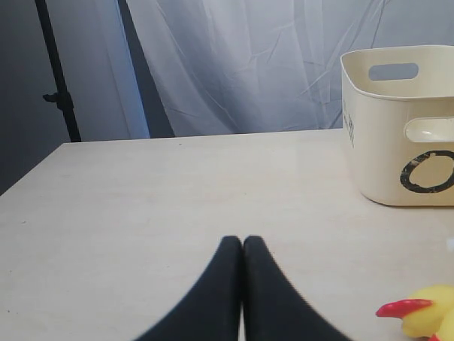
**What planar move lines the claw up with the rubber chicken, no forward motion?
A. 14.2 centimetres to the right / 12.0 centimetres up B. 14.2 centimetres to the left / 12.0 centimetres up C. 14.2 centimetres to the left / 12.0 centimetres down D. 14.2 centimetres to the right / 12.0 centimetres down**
D

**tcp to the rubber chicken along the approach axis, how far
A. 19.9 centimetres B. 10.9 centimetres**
B

